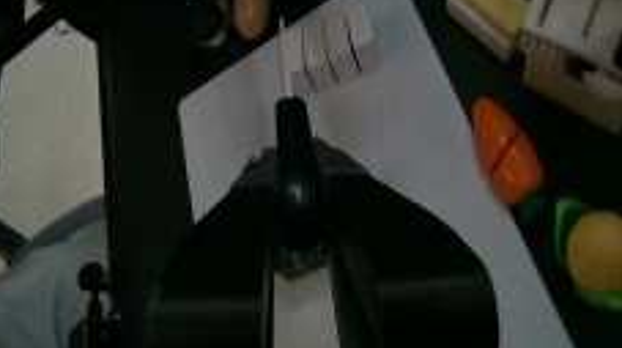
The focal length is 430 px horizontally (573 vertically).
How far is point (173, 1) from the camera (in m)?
0.58
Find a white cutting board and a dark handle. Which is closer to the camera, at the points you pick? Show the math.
White cutting board: pixel (417, 135), depth ~ 38.9 cm
Dark handle: pixel (289, 184), depth ~ 11.4 cm
Depths: 11.4 < 38.9
Closer to the camera: dark handle
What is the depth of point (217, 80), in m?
0.50
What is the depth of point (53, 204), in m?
1.59
